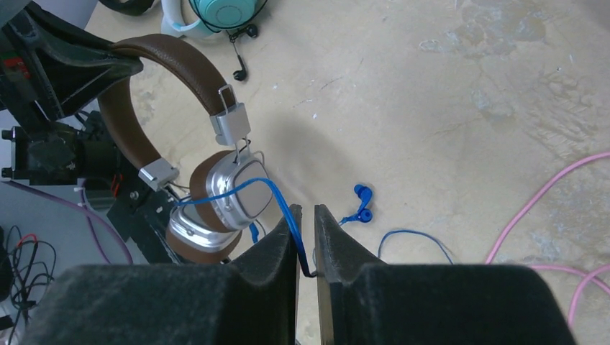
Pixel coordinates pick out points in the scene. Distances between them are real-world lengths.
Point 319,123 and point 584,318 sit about 33.0 cm from each other.
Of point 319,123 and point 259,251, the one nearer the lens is point 259,251.
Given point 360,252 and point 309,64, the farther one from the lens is point 309,64.
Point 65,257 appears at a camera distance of 58.3 cm.
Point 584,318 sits 28.5 cm from the camera.
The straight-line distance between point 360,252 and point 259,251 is 2.8 cm.
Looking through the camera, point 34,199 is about 62.4 cm away.
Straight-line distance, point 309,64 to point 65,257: 58.0 cm.
